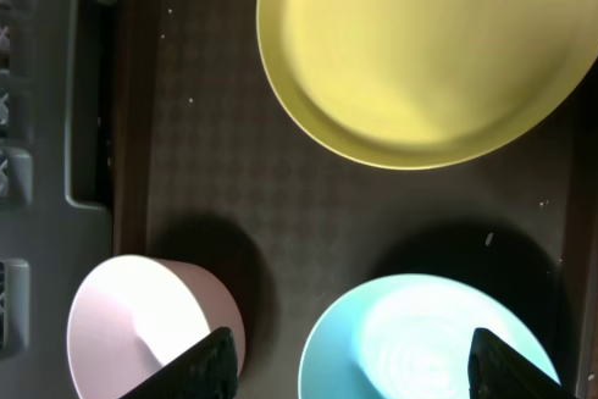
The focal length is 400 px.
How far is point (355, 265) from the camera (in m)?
0.234
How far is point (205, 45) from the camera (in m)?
0.268
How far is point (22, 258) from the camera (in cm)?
25.1
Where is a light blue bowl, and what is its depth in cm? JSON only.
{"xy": [382, 382], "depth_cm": 22.8}
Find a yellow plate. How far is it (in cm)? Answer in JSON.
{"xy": [415, 81], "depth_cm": 21.6}
